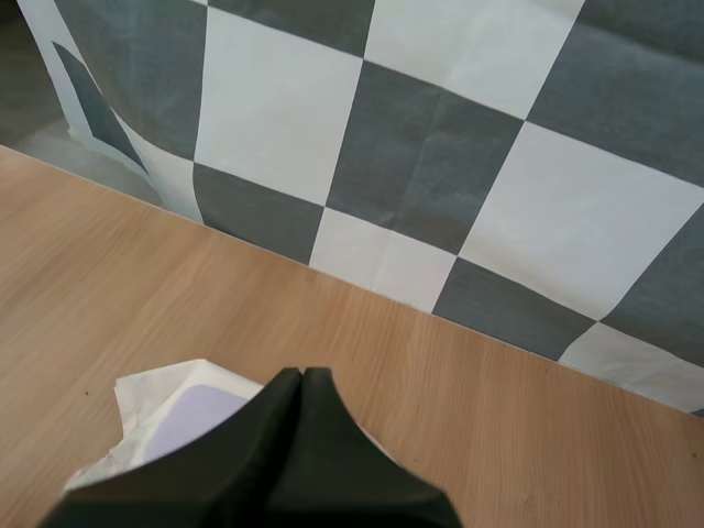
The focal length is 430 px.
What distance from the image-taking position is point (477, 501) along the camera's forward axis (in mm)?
366

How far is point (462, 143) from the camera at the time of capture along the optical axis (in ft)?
1.290

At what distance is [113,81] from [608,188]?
503 millimetres

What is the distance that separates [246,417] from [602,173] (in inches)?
14.79

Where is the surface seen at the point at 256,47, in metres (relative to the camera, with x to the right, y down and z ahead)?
(-0.092, -0.208, 0.399)

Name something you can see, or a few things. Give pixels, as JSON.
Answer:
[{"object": "pack", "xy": [149, 413]}]

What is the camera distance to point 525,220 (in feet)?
1.332

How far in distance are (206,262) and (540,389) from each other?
0.395m

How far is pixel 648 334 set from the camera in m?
0.417

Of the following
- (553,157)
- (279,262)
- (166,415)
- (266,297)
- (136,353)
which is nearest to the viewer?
(166,415)

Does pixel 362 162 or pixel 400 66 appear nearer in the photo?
pixel 400 66

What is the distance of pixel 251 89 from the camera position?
16.70 inches

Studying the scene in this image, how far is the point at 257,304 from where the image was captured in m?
0.460

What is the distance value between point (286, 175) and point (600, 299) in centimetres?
34.6

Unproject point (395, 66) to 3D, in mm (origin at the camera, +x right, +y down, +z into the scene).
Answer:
(36, -180, 377)

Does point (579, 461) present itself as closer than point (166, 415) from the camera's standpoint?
No

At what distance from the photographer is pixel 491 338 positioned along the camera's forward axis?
19.44 inches

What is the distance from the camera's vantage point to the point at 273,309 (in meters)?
0.459
